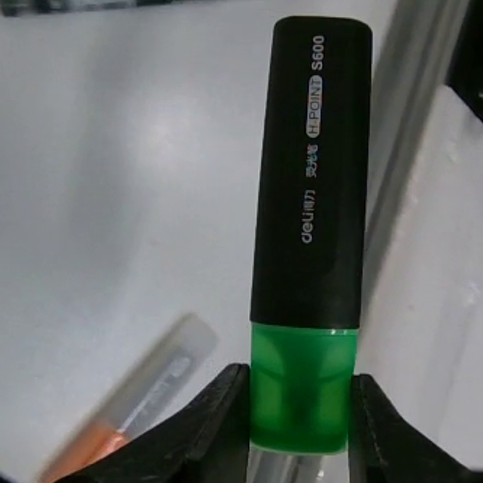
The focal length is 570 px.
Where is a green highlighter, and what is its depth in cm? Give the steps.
Location: (316, 121)
Endpoints: (298, 453), (319, 18)
Size in the image = √((319 - 298)² + (453 - 18)²) = 436 px
Real size ≈ 10.5 cm
Distance from the camera = focal length · real size / size in the image = 570 · 10.5 / 436 = 13.7 cm
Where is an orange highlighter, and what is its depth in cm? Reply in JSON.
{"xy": [137, 403], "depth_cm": 29.7}
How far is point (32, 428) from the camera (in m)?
0.270
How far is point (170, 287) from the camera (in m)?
0.309
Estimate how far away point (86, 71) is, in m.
0.260
